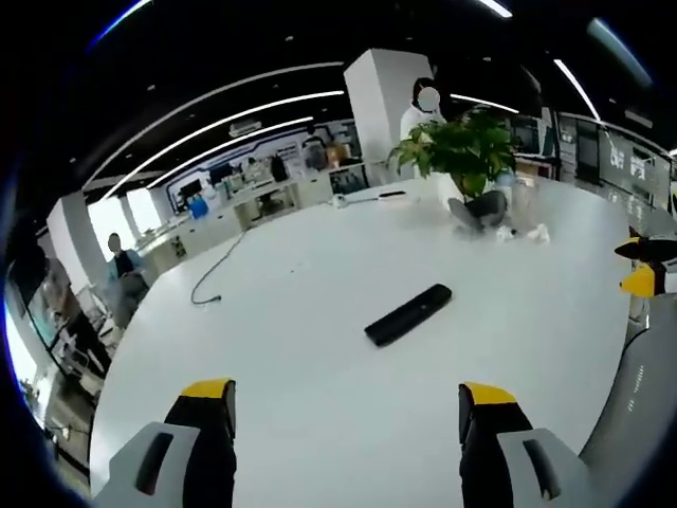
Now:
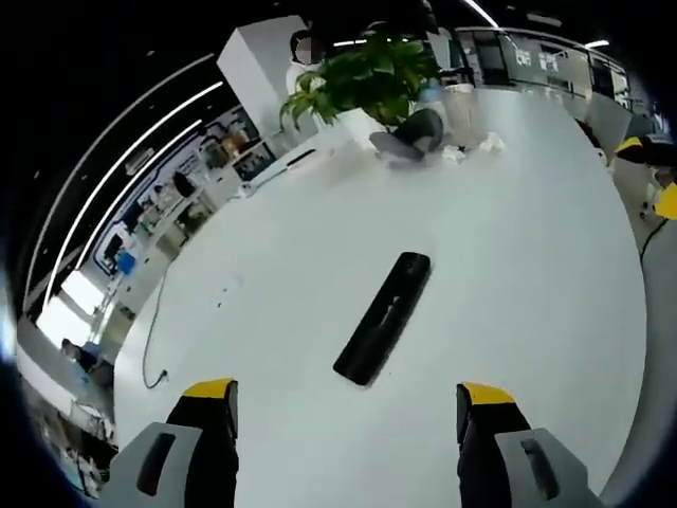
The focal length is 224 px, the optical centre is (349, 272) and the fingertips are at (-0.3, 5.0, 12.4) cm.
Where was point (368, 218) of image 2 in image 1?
[424, 257]
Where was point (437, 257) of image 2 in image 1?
[458, 295]
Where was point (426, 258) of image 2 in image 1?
[450, 292]
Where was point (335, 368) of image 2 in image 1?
[366, 330]
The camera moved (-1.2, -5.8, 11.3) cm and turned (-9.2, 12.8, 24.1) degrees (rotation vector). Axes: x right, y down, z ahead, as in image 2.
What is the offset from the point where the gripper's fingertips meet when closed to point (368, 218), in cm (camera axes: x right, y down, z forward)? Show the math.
Match in image 1: (424, 257)
Lens distortion: small
Corrected for the turn = (424, 257) rotated by (9.2, -12.8, -24.1) degrees = (354, 203)
Disparity in y = 203 − 218 = -15 px
Pixels from centre = 203 − 272 = -69 px
Depth = (focal length × move down − pixels from centre × move ahead) / disparity = (224 × (-5.8) − (-69) × 11.3) / (-15) = (-1299.2 − (-779.7)) / (-15) = -519.5 / (-15) = 34.6 cm
Right of the camera = (x − centre x) × depth / focal length = (368 − 349) × 34.6 / 224 = 2.9 cm
Down from the camera = (y − centre y) × depth / focal length = (218 − 272) × 34.6 / 224 = -8.3 cm
From the fingertips = (right, down, depth) − fingertips = (2.9, -8.3, 34.6) − (-0.3, 5.0, 12.4) = (3.2, -13.3, 22.2) cm
Between the fingers? no
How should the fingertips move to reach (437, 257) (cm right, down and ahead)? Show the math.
Match in image 1: (458, 295)
Lens distortion: too large to triangulate
Depth by eye ≈ 24.3 cm
Right of the camera ≈ 10.1 cm
Down from the camera ≈ -1.6 cm
From the fingertips = (right, down, depth) − fingertips = (10.1, -1.6, 24.3) − (-0.3, 5.0, 12.4) = (10.4, -6.6, 11.9) cm
Between the fingers? no
